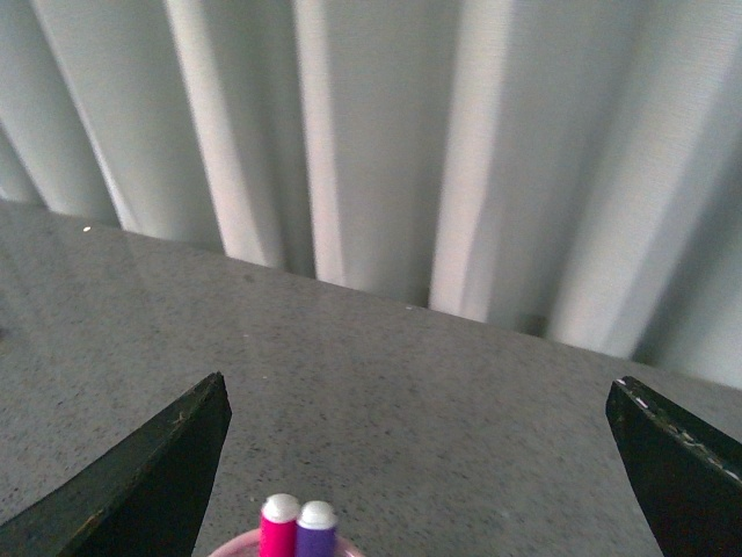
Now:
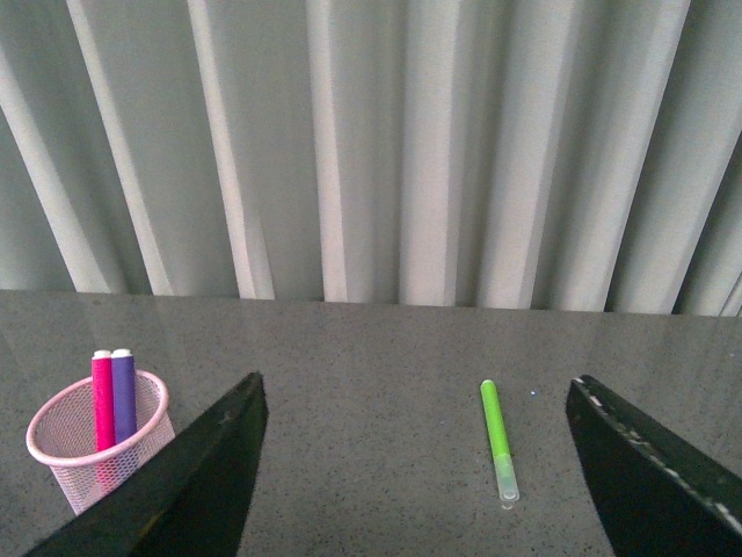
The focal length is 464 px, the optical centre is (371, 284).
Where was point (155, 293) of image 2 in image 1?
[322, 279]
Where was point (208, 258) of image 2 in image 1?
[399, 245]
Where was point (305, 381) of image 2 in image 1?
[561, 514]
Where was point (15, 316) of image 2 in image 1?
[157, 282]
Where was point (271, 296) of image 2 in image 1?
[482, 318]
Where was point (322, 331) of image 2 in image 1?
[572, 407]
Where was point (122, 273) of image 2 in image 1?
[283, 243]
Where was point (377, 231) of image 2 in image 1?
[686, 259]
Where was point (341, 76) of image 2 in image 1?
out of view
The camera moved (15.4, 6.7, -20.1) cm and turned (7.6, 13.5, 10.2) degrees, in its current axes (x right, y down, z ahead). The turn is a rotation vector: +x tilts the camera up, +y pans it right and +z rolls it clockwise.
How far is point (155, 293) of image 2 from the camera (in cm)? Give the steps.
Same point in image 1: (322, 279)
Lens distortion: small
Without the rotation = (322, 279) rotated by (-7.6, -13.5, -10.2) degrees = (211, 362)
Disparity in y = 362 - 293 = 69 px
Pixels from centre = 362 - 284 = 78 px
Depth = (focal length × move down - pixels from centre × move ahead) / disparity = (464 × 6.7 - 78 × (-20.1)) / 69 = (3108.8 - (-1567.8)) / 69 = 4676.6 / 69 = 67.8 cm
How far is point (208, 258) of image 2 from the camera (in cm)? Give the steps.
Same point in image 1: (399, 245)
Lens distortion: small
Without the rotation = (399, 245) rotated by (-7.6, -13.5, -10.2) degrees = (287, 312)
Disparity in x = 287 - 208 = 79 px
Pixels from centre = 287 - 371 = -84 px
Depth = (focal length × move right - pixels from centre × move ahead) / disparity = (464 × 15.4 - (-84) × (-20.1)) / 79 = (7145.6 - 1688.4) / 79 = 5457.2 / 79 = 69.1 cm
